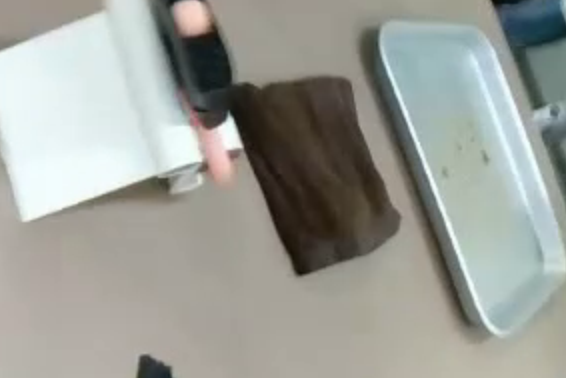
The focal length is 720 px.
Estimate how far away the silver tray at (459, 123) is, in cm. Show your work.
Physical span ≈ 37.8 cm
Edge pixels: (419, 22), (531, 317)
Span in the image = √((531 - 419)² + (317 - 22)²) = 316 px
Depth = focal length · physical span / span in the image = 720 · 37.8 / 316 = 86.1 cm
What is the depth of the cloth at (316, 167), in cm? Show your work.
Physical span ≈ 16.3 cm
Edge pixels: (284, 82), (351, 259)
Span in the image = √((351 - 284)² + (259 - 82)²) = 189 px
Depth = focal length · physical span / span in the image = 720 · 16.3 / 189 = 62.1 cm
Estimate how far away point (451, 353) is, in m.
0.708
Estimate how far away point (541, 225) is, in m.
0.983
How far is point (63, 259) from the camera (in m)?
0.407
